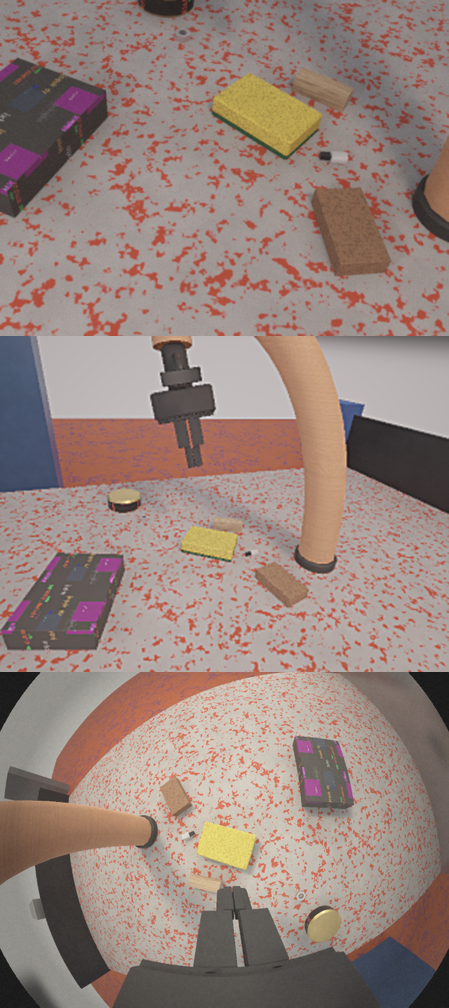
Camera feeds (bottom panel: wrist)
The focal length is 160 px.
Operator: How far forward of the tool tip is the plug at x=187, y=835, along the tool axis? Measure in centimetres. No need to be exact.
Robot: about 20 centimetres
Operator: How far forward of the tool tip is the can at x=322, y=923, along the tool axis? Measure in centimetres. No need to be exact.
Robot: about 5 centimetres
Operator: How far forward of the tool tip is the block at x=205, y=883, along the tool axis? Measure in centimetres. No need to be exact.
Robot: about 15 centimetres
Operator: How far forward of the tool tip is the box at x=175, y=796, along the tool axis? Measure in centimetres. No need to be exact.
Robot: about 22 centimetres
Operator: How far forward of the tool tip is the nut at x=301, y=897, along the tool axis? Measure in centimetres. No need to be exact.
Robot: about 11 centimetres
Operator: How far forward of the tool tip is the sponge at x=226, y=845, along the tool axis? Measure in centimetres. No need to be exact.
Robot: about 16 centimetres
